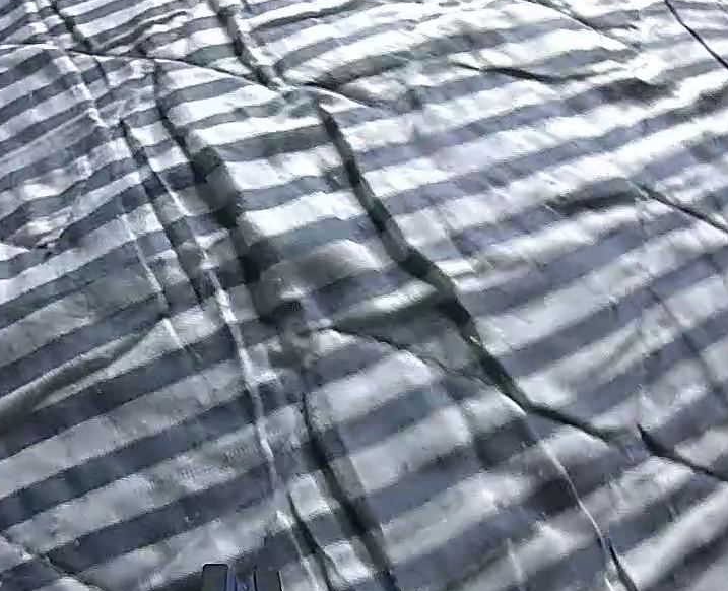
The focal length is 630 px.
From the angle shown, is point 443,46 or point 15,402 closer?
point 15,402

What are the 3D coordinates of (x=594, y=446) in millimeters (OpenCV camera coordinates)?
(73, 43, 183)

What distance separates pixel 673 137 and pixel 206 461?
23.2 centimetres

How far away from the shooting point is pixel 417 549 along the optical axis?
0.540ft

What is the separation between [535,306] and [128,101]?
17.5 cm

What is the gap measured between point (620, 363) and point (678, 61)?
0.590ft

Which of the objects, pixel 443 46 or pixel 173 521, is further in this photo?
pixel 443 46

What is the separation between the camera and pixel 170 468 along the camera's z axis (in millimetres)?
171

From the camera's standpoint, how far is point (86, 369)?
18.3cm

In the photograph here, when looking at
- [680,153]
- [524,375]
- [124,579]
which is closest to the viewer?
[124,579]

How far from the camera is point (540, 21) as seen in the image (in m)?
0.27

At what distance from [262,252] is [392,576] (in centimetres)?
10.9

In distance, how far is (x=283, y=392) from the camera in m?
0.18

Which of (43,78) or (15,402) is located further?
(43,78)

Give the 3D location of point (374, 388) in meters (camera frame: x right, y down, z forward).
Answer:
(0.003, 0.027, 0.186)

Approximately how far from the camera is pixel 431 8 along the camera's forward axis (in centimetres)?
27.2

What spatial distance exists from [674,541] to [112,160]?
23.7cm

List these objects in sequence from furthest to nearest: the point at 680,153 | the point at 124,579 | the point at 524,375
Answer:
the point at 680,153, the point at 524,375, the point at 124,579

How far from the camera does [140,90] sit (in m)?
0.24

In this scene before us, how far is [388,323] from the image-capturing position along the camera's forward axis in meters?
0.20

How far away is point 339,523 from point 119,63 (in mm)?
211

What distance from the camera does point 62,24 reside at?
0.26 meters

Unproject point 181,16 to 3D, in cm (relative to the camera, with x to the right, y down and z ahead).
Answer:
(-7.7, -13.3, 26.3)
